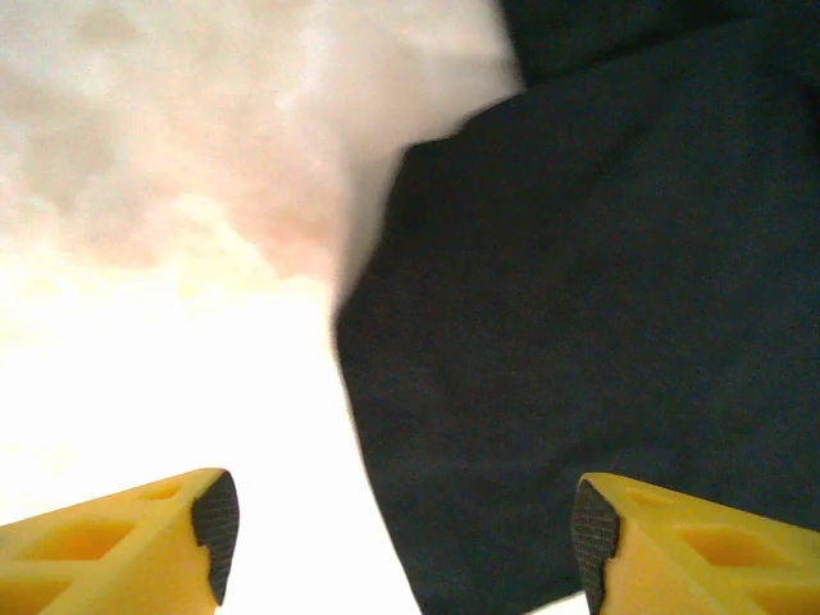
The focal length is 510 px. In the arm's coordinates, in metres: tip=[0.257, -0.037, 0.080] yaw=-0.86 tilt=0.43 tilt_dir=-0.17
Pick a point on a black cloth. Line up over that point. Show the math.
Black cloth: at (584, 295)
Where the gripper would land: (330, 381)
Offset right in the picture ≈ 0.091 m
Offset up in the picture ≈ 0.025 m
Picture right, in the arm's axes = (cos(yaw), sin(yaw)) = (cos(-0.86), sin(-0.86)) = (0.652, -0.758)
Picture up, in the arm's axes = (-sin(yaw), cos(yaw)) = (0.758, 0.652)
Move = offset right × picture right + offset up × picture up = 0.091 × (0.652, -0.758) + 0.025 × (0.758, 0.652) = (0.078, -0.053) m
Goal = tip + move = (0.257, -0.037) + (0.078, -0.053) = (0.335, -0.090) m
Distance to move = √(0.078² + (-0.053)²) = 0.094 m
Lined up already (within 0.02 m)? 0.094 ≥ 0.02, so no
